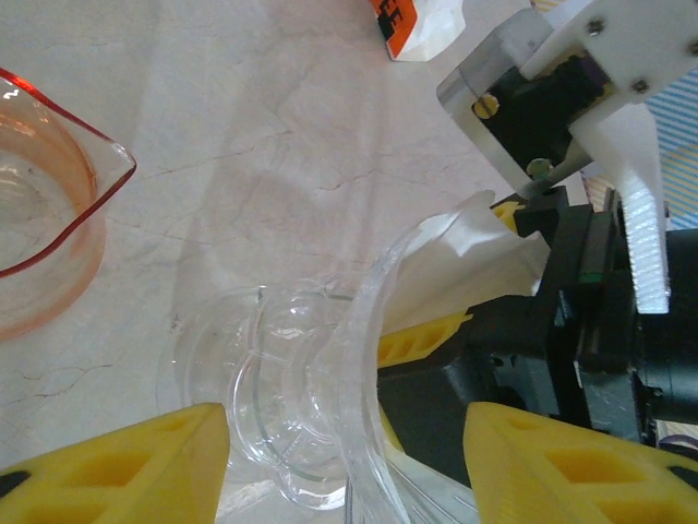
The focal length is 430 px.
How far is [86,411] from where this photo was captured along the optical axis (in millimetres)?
207

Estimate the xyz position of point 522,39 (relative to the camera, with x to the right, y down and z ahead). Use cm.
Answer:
(4.0, -4.9, 9.4)

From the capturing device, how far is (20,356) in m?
0.196

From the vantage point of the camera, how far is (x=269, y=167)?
297 millimetres

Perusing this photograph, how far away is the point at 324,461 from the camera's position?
0.900 ft

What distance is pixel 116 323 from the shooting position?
0.222 m

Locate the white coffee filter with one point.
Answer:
(469, 263)

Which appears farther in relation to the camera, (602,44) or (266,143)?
(266,143)

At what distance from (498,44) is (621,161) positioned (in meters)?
0.037

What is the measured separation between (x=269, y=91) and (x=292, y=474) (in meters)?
0.260

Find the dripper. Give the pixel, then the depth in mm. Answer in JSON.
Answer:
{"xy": [278, 399], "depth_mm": 267}

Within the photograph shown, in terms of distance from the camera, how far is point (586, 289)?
0.357 feet

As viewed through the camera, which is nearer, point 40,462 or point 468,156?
point 40,462

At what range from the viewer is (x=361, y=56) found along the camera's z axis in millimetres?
375

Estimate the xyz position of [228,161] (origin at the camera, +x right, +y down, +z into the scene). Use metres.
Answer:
(-0.074, -0.067, 0.279)

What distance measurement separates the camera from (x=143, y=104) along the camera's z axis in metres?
0.252

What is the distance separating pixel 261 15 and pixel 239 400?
27.4 centimetres

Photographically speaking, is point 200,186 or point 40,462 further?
point 200,186

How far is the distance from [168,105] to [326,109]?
12.4 cm

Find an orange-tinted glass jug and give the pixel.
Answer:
(44, 218)
